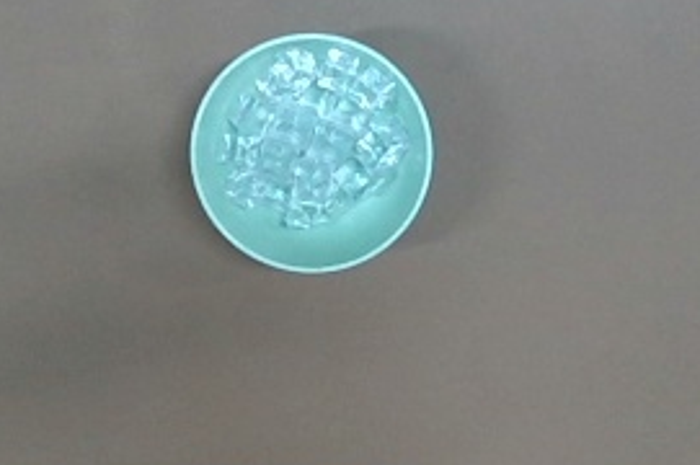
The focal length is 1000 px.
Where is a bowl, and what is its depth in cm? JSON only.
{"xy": [347, 241], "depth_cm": 58.1}
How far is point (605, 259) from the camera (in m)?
0.621
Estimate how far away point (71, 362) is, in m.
0.629
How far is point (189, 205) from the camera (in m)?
0.613
